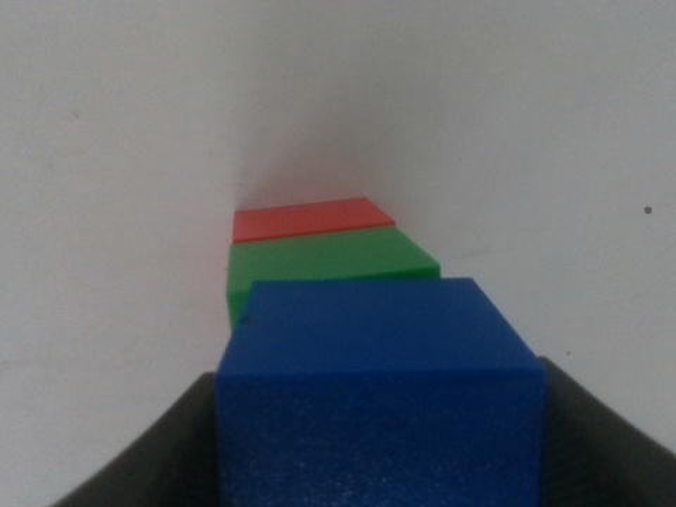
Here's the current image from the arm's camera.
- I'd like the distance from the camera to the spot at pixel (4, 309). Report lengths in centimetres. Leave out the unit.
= 23.5
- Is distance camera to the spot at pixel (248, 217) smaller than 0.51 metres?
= Yep
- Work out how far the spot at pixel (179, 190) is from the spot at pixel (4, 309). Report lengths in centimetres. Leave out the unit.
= 7.5
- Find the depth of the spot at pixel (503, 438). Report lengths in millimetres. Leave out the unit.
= 103
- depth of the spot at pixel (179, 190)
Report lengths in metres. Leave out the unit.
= 0.234
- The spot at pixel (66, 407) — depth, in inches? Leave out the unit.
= 9.7
